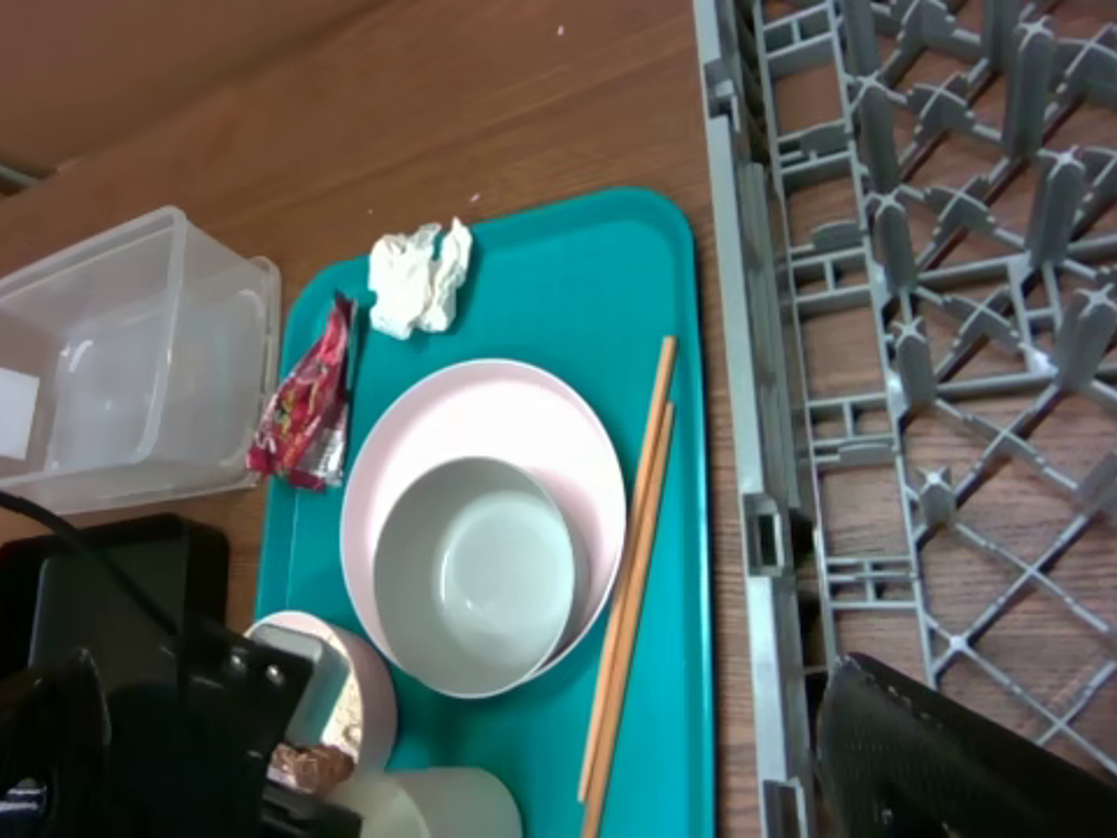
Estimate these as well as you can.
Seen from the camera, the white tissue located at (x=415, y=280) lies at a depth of 474 mm.
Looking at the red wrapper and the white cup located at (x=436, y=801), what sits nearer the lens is the white cup.
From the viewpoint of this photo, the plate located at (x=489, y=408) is 448 mm away.
